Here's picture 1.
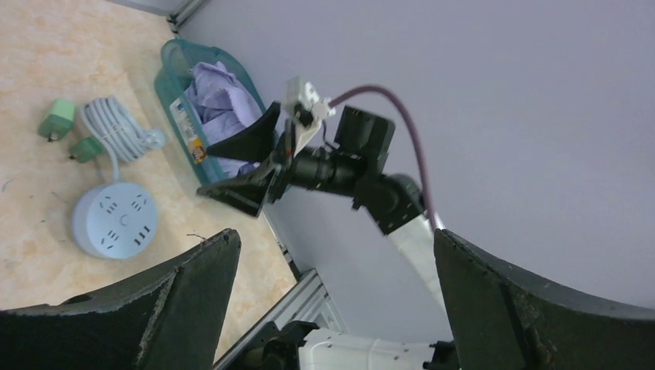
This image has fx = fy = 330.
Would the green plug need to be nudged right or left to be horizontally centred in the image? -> right
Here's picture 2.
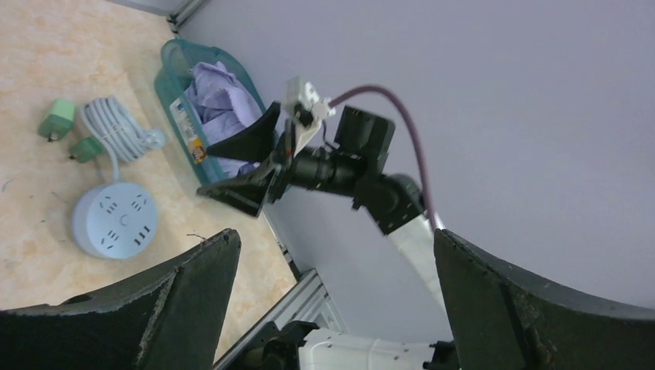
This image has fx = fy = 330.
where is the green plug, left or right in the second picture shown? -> left
